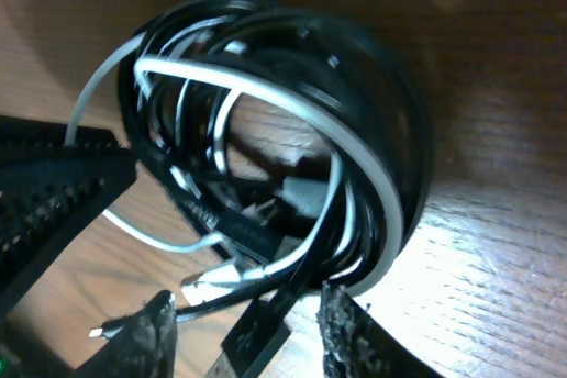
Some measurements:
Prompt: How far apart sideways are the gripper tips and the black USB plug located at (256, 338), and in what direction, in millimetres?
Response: For the black USB plug located at (256, 338): 4 millimetres right.

